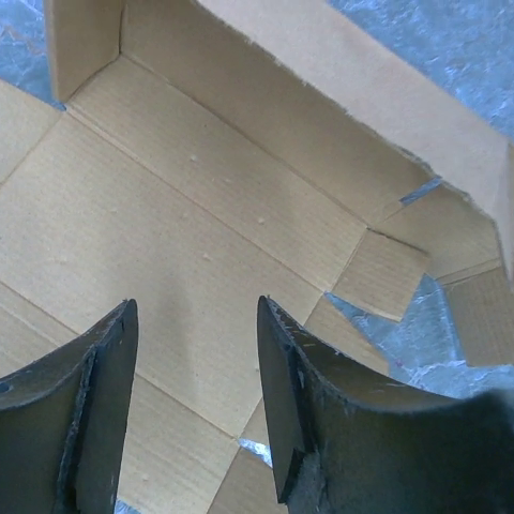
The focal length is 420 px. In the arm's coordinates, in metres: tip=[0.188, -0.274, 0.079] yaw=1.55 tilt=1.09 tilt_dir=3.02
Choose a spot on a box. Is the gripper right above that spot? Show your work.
Box: at (235, 154)
Spot straight below the gripper: (174, 324)
Gap right in the picture ≈ 0.034 m
Gap up in the picture ≈ 0.094 m
Picture right, in the arm's axes = (cos(yaw), sin(yaw)) = (cos(1.55), sin(1.55)) = (0.021, 1.000)
Picture up, in the arm's axes = (-sin(yaw), cos(yaw)) = (-1.000, 0.021)
Move = gap right × picture right + gap up × picture up = 0.034 × (0.021, 1.000) + 0.094 × (-1.000, 0.021) = (-0.093, 0.036) m
New position = tip + move = (0.188, -0.274) + (-0.093, 0.036) = (0.095, -0.238) m
Length of the move = √((-0.093)² + 0.036²) = 0.100 m
Lined up (within 0.02 m)? 0.100 ≥ 0.02, so no
